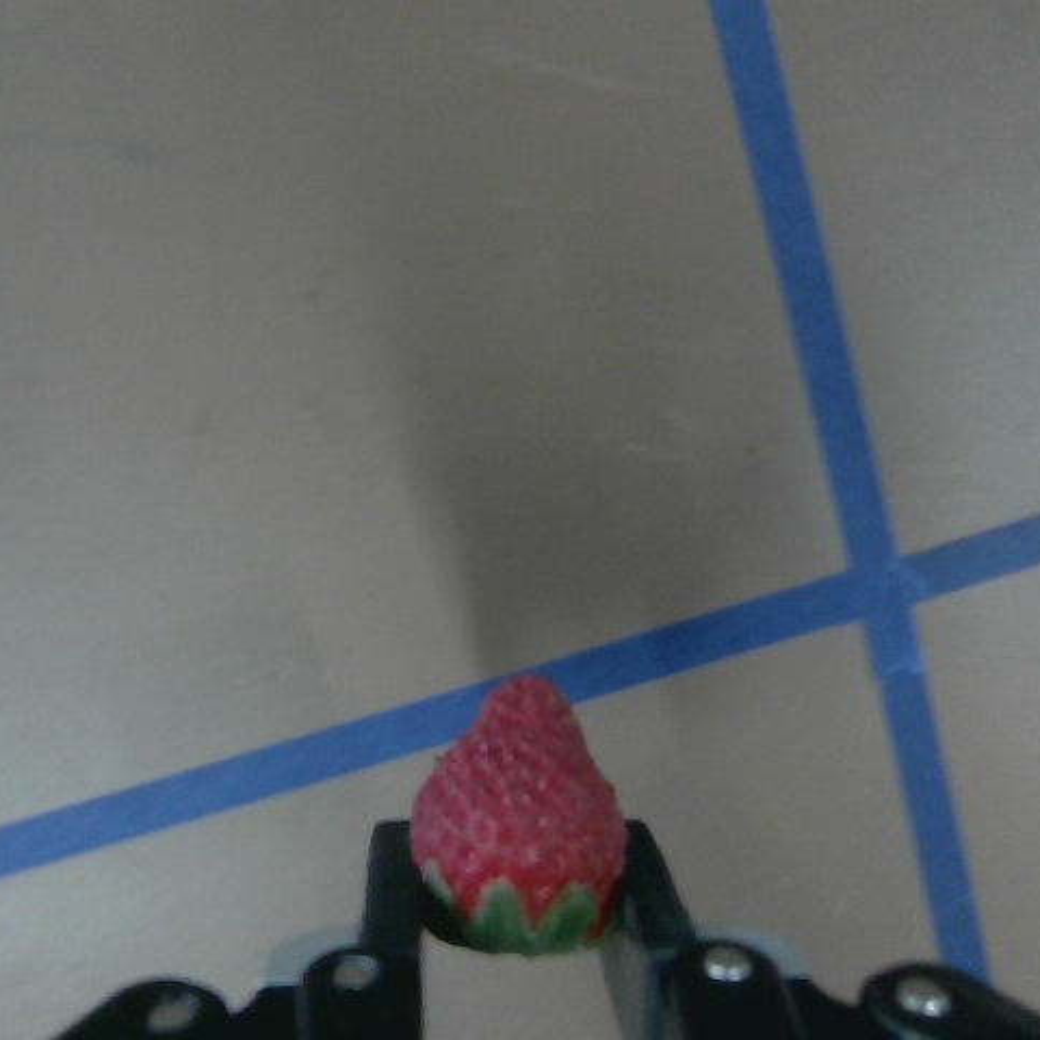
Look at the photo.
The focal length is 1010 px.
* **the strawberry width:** 2.7 centimeters
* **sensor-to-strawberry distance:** 12.4 centimeters
